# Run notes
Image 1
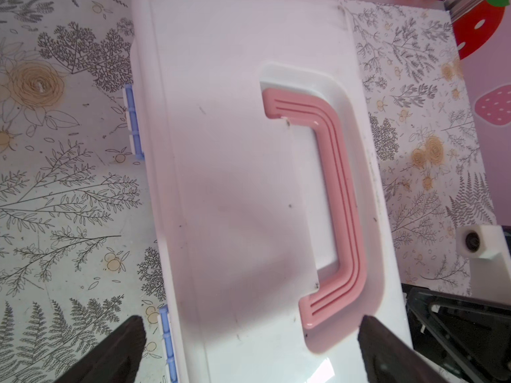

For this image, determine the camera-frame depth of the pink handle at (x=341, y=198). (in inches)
Approx. 5.5 inches

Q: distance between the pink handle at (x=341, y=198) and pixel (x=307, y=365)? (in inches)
Approx. 3.6 inches

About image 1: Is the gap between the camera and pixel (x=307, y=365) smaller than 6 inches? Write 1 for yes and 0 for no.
1

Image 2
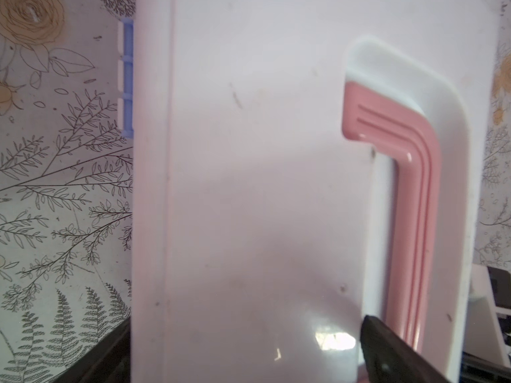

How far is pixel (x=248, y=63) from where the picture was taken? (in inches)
Approx. 2.5 inches

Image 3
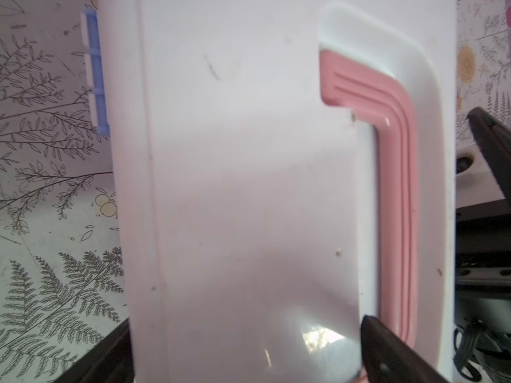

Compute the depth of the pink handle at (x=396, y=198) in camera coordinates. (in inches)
Approx. 3.7 inches

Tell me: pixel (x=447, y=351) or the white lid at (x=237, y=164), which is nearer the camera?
The white lid at (x=237, y=164)

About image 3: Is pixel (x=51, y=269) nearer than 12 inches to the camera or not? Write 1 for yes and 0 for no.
1

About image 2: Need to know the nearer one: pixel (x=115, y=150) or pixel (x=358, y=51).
Pixel (x=358, y=51)

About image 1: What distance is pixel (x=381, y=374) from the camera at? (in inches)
Approx. 3.0 inches

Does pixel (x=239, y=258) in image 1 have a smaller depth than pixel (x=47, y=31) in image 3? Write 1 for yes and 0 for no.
1

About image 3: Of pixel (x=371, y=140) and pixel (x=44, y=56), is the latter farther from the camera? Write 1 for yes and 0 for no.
1

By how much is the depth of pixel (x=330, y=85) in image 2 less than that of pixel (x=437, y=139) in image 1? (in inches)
11.5 inches

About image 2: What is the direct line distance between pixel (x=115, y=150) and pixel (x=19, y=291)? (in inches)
Approx. 4.4 inches

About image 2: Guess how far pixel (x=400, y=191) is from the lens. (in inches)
Approx. 3.8 inches

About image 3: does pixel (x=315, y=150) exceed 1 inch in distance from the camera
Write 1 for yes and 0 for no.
1

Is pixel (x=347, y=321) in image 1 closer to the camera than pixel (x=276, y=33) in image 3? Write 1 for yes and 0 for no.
0

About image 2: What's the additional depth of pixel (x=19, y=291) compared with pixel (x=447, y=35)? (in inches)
Approx. 2.3 inches

